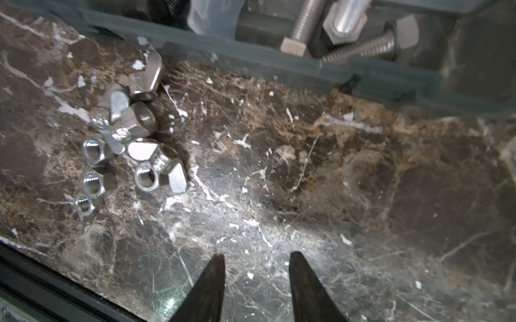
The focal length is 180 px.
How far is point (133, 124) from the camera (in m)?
0.138
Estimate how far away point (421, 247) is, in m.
0.129
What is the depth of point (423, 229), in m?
0.128
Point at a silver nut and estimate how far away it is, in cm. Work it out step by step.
Position in the image: (99, 179)
Edges: (97, 167), (101, 197)
Apparent span = sqrt((101 - 97)^2 + (197 - 167)^2) = 30 px
Physical span: about 2.6 cm
Depth = focal length * physical span / apparent span = 180 * 2.6 / 30 = 15.6 cm
